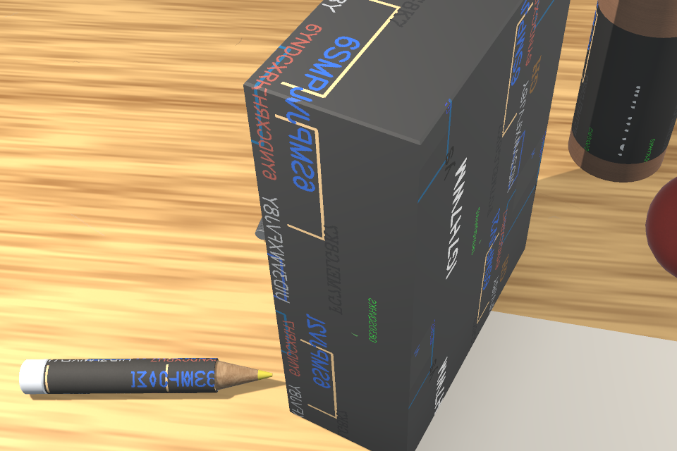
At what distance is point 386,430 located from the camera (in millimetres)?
398

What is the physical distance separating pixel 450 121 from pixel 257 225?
24.9 cm

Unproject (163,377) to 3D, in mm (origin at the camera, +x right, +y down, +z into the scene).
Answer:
(-83, 72, 433)

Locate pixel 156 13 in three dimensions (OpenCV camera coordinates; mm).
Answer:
(-131, -153, 657)

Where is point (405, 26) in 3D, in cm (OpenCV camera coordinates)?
(2.2, -6.6, 30.2)

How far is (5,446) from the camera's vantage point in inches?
16.87

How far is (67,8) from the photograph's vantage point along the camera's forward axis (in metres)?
0.67

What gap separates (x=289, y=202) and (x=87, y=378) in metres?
0.18

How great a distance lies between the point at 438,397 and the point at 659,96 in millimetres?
201

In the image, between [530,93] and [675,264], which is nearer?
[530,93]

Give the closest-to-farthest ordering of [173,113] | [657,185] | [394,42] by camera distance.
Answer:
[394,42] < [657,185] < [173,113]

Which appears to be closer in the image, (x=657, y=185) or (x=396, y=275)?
(x=396, y=275)

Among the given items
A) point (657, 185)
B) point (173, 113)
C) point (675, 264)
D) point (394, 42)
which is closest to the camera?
point (394, 42)

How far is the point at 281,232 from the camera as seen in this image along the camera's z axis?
33.2cm

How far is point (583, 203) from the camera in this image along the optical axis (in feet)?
1.70

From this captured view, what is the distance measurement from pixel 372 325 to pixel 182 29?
14.52 inches

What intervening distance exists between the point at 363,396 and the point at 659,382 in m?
0.15

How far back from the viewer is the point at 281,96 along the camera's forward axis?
28.1 centimetres

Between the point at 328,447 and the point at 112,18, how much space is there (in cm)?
37.8

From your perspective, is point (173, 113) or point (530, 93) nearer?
point (530, 93)

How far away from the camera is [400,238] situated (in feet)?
0.98

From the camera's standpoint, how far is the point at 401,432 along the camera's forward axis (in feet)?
1.28

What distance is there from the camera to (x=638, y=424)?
42.4 centimetres
